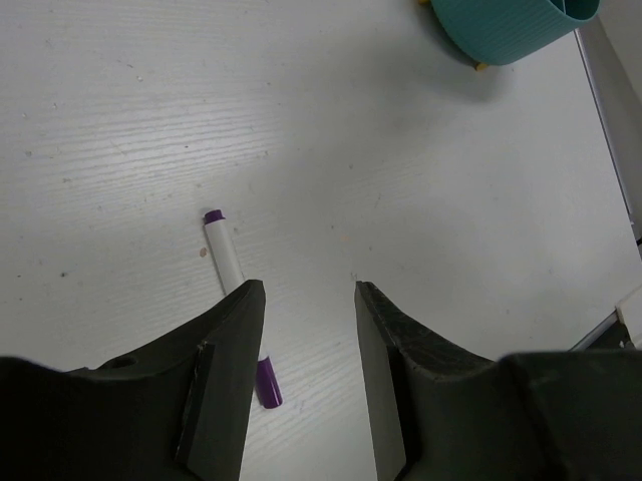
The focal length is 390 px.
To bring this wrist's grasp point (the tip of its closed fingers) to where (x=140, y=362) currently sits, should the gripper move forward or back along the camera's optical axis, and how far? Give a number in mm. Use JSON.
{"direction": "back", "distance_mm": 77}

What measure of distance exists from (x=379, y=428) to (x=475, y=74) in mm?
400

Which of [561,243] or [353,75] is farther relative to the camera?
[561,243]

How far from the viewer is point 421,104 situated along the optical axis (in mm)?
346

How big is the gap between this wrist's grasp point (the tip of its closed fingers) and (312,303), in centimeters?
11.5

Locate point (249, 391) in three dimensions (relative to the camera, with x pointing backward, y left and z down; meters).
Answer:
(-0.120, 0.023, 0.045)

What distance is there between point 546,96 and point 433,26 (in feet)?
0.613

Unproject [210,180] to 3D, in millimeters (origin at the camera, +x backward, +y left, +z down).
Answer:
(-238, 69, -40)

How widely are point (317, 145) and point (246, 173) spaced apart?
61mm

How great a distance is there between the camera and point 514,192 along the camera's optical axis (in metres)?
0.399

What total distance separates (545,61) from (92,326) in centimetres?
54.3

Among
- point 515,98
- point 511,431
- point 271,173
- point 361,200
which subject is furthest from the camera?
point 515,98

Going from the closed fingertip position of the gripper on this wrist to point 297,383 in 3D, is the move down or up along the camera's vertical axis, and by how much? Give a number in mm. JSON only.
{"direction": "down", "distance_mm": 71}

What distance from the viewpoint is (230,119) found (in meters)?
0.251

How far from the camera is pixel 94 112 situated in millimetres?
211

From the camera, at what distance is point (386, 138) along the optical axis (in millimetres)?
318

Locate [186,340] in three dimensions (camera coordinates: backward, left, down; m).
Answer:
(-0.089, 0.031, 0.021)

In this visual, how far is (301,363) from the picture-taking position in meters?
0.252

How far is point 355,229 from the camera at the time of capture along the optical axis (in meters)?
0.289

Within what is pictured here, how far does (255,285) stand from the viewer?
0.138 meters

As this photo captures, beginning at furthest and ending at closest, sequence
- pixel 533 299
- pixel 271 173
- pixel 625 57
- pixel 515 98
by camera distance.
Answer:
pixel 625 57 → pixel 515 98 → pixel 533 299 → pixel 271 173

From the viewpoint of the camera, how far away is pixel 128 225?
21.2 cm

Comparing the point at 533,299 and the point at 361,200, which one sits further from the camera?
the point at 533,299

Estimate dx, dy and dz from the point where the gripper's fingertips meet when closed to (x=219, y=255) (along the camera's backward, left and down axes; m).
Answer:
(-0.083, 0.056, -0.011)

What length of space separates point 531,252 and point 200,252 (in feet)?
1.090

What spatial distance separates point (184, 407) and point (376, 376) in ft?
0.146

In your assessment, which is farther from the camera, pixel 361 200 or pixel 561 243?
pixel 561 243
